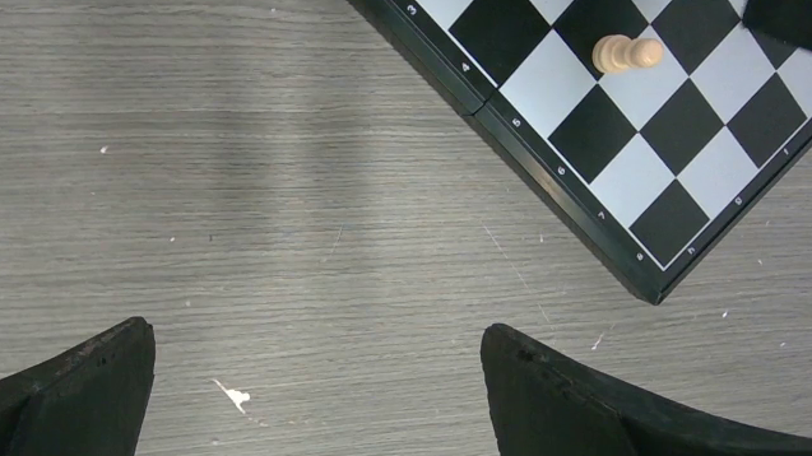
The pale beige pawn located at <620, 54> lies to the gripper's right.
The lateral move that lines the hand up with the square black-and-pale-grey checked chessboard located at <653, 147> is 15.1 cm right.
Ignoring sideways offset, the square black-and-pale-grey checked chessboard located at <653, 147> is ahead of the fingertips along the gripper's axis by 11.7 cm.
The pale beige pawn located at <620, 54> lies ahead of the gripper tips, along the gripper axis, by 12.4 cm.
